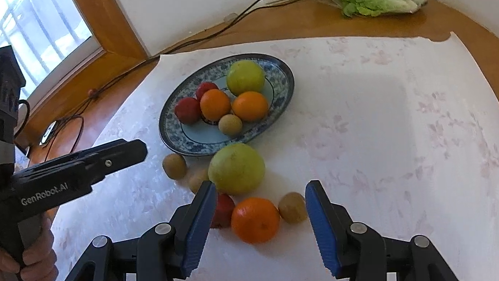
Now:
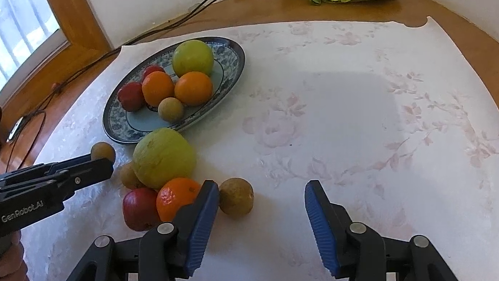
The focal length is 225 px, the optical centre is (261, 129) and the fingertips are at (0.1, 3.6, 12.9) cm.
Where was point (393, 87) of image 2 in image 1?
[420, 106]
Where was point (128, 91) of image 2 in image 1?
[185, 106]
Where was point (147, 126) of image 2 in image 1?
[205, 138]
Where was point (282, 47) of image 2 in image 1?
[323, 65]
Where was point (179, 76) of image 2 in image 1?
[236, 94]
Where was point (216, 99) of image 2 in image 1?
[272, 116]
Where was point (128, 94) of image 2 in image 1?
[185, 109]
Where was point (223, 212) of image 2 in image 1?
[283, 218]
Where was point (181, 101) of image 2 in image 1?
[240, 117]
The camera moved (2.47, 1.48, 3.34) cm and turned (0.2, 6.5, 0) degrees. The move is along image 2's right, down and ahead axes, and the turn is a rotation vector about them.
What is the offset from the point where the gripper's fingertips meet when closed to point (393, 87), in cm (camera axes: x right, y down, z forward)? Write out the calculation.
Match in image 1: (420, 106)
Lens distortion: too large to triangulate
Depth by eye ≈ 17.7 cm
Right of the camera ≈ 12.0 cm
Down from the camera ≈ -3.9 cm
From the fingertips = (right, down, depth) − fingertips = (12.0, -3.9, 17.7) − (0.1, 3.6, 12.9) = (11.9, -7.5, 4.8) cm
Is that point where the fingertips would close? no
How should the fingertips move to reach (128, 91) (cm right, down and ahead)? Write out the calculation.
Match in image 1: (185, 106)
Lens distortion: too large to triangulate
Depth by eye ≈ 20.4 cm
Right of the camera ≈ -14.0 cm
Down from the camera ≈ -4.0 cm
From the fingertips = (right, down, depth) − fingertips = (-14.0, -4.0, 20.4) − (0.1, 3.6, 12.9) = (-14.1, -7.6, 7.5) cm
Is that point where the fingertips would close? no
